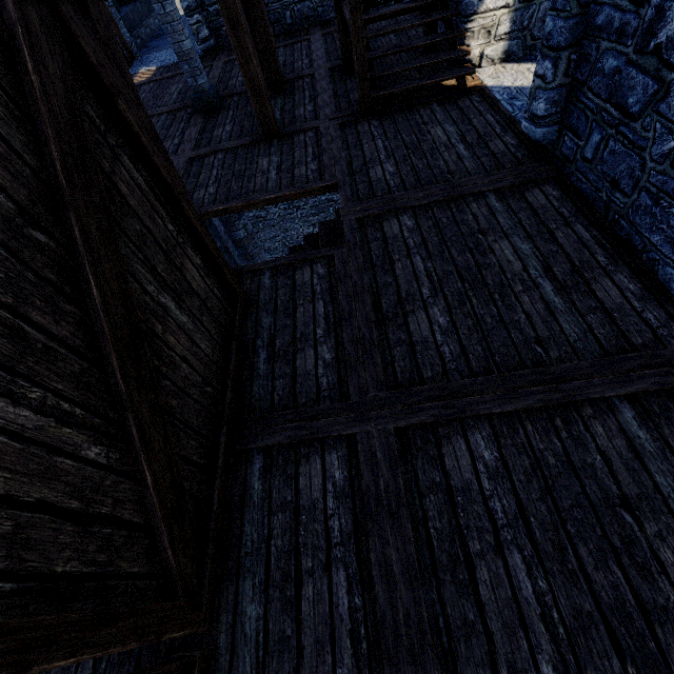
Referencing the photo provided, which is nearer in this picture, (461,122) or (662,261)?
(662,261)

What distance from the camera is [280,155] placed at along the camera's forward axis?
242 inches

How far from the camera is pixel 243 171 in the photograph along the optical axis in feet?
19.9

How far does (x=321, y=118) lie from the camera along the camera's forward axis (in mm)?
6629

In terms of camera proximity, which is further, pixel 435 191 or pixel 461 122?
pixel 461 122

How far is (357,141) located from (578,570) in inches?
248

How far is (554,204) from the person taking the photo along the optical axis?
4.11 metres

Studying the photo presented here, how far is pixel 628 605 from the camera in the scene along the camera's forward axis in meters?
2.02

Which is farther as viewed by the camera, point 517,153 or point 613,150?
point 517,153

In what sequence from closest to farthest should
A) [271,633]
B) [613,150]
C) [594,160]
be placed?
[271,633] → [613,150] → [594,160]

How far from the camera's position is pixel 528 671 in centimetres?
194

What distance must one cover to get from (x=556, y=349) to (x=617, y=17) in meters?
3.21

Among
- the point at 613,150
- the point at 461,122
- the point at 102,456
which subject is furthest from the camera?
the point at 461,122

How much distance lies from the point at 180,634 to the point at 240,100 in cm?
975

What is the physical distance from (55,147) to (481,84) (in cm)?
709

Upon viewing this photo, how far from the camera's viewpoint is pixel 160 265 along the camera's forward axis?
2.52 meters

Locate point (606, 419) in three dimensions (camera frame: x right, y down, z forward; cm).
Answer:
(209, 64, 262)

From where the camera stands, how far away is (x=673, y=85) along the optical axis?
277cm

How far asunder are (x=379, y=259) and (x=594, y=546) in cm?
322

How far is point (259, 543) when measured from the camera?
2572mm

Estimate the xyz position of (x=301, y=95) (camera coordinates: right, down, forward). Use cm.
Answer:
(-79, -545, 759)

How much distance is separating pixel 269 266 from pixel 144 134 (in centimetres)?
209

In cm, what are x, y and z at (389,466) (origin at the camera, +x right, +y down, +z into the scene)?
(42, 103, 269)
